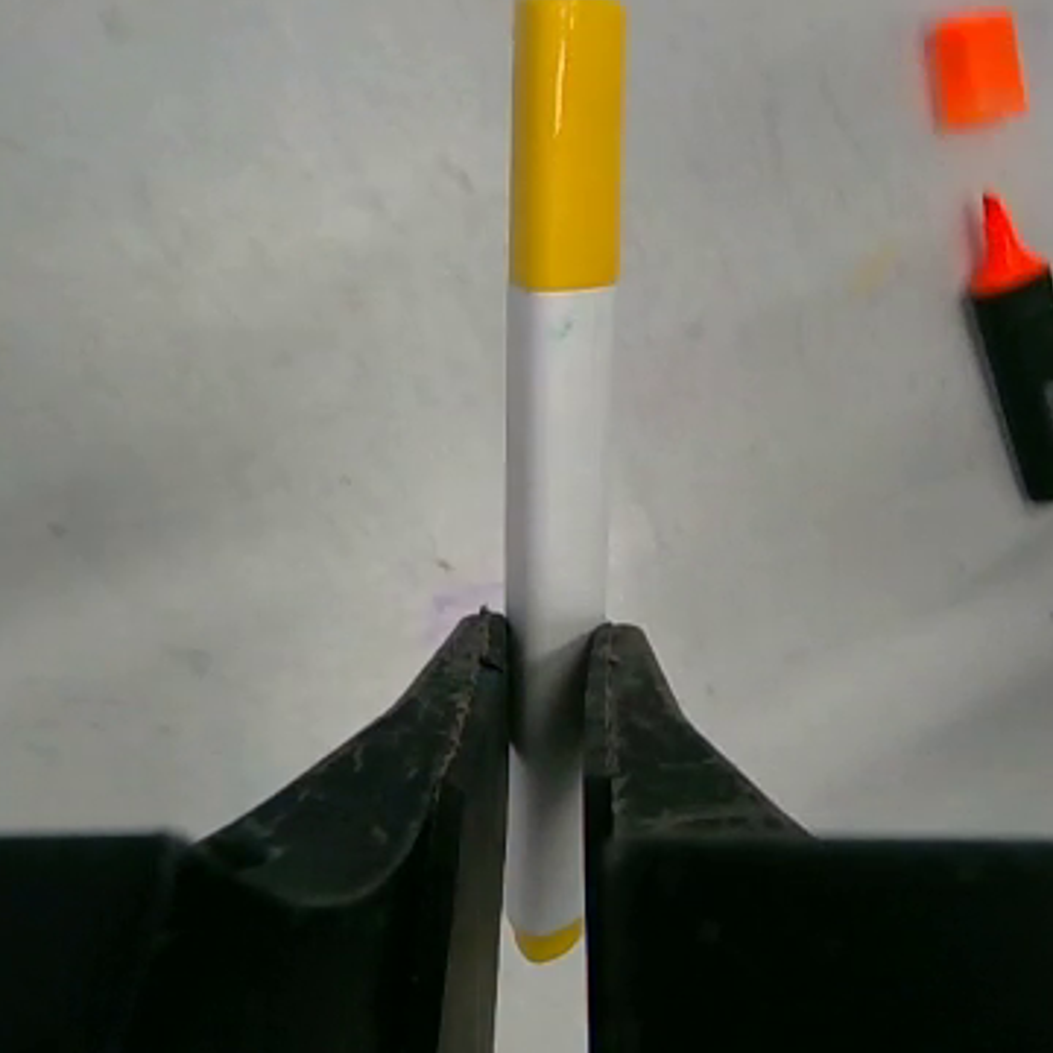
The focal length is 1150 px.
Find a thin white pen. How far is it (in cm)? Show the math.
Position in the image: (557, 451)
Edge pixels: (506, 476), (603, 479)
Size in pixels = sqrt((603 - 506)**2 + (479 - 476)**2) = 97 px
True size ~ 1.1 cm
Distance = focal length * true size / size in pixels = 1150 * 1.1 / 97 = 13.0 cm
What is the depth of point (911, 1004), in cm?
3.2
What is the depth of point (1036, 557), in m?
0.390
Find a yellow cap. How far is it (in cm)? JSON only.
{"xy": [565, 133], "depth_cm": 12.0}
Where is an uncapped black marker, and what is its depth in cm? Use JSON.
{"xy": [1025, 361], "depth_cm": 36.3}
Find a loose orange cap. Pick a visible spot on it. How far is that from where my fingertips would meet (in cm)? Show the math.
Where the fingertips would meet: pixel (557, 649), depth ~ 14.9 cm
Loose orange cap: pixel (975, 68), depth ~ 35.1 cm
Ahead = object depth - fingertip depth = 35.1 - 14.9 = 20.2 cm
Right of the fingertips ~ 12.1 cm
Down from the fingertips ~ -15.6 cm
Distance = sqrt(ahead**2 + right**2 + down**2) = sqrt(20.2**2 + 12.1**2 + (-15.6)**2) = 28.2 cm
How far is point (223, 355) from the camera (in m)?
0.287
